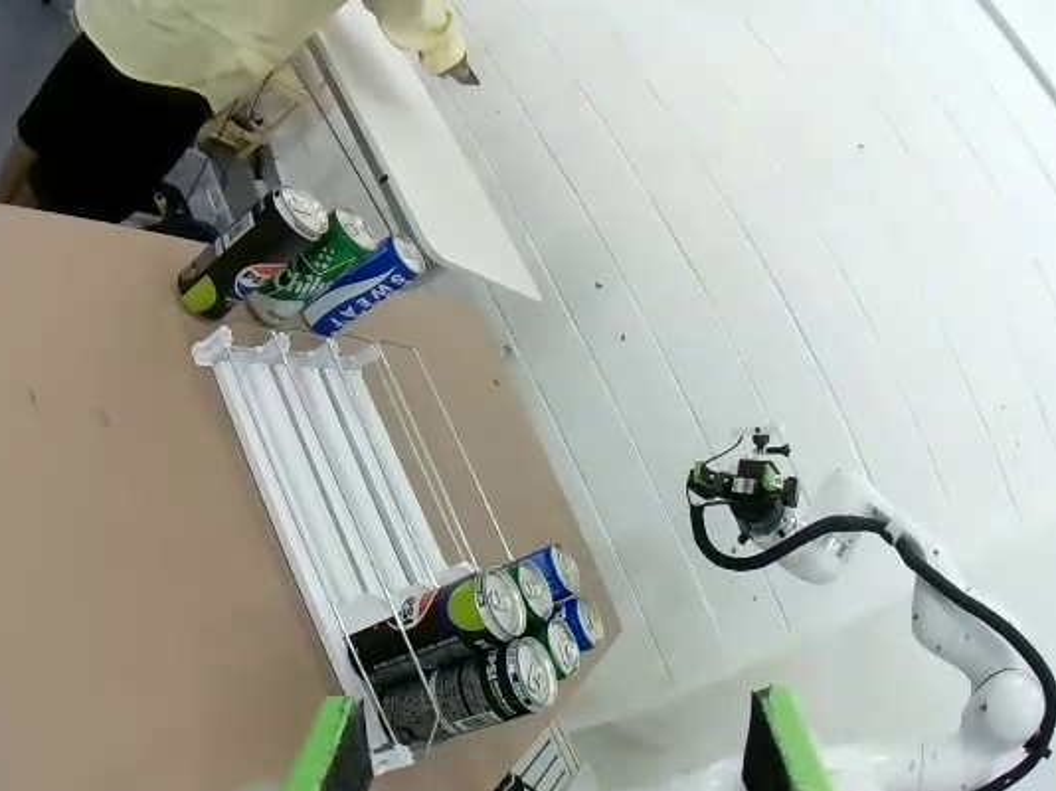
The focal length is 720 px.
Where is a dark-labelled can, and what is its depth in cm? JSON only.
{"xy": [507, 683], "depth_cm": 48.5}
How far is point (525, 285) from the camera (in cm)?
161.9
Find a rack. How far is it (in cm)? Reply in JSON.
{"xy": [362, 548], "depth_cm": 63.4}
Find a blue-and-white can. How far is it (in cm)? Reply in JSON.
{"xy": [582, 617], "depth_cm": 63.8}
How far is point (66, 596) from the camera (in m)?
0.379
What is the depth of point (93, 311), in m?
0.484
